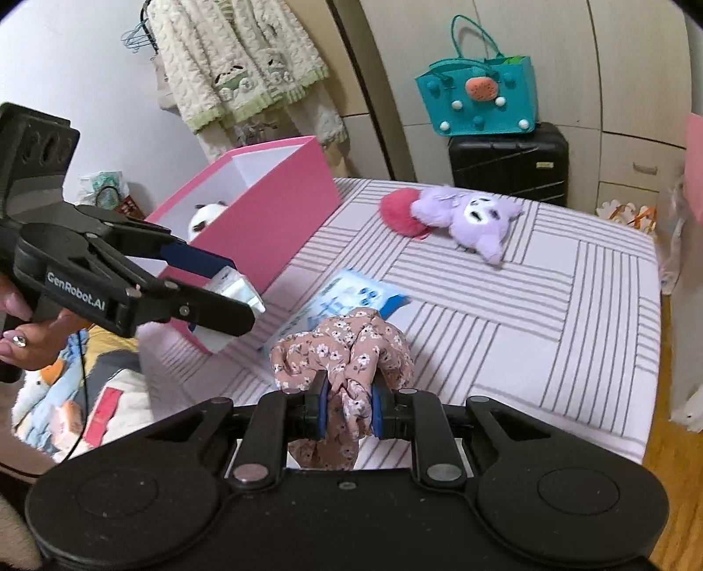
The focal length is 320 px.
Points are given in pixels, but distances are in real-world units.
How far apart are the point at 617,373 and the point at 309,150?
0.406 metres

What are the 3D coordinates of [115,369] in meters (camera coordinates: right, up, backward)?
(-0.671, -0.187, -0.769)

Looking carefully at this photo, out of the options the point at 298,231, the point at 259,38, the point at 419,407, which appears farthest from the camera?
the point at 259,38

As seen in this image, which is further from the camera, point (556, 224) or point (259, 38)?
point (259, 38)

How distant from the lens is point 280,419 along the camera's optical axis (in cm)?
8.2

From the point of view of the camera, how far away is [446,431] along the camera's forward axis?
7.4 cm

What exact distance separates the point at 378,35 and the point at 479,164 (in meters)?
0.543

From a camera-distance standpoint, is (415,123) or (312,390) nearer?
(312,390)

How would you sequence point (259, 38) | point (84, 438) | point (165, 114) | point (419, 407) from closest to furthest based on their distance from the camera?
point (419, 407)
point (84, 438)
point (259, 38)
point (165, 114)

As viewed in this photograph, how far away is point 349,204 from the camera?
45.1 cm

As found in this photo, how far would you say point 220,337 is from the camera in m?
0.164

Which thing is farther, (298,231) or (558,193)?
(558,193)

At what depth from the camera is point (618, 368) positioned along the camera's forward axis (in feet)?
0.601

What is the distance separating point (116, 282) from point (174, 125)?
1627 millimetres

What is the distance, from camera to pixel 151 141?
1.207m

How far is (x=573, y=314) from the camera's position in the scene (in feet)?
0.749

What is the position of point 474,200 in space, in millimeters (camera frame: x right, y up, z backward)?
(131, 108, -304)

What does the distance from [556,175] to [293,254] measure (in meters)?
0.754

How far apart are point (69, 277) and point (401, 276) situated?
0.924ft

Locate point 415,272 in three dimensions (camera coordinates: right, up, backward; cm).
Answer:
(6.9, 3.3, -32.0)

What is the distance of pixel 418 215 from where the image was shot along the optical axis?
323mm

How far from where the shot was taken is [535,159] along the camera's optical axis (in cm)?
69.5

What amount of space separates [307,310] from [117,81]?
5.104 feet
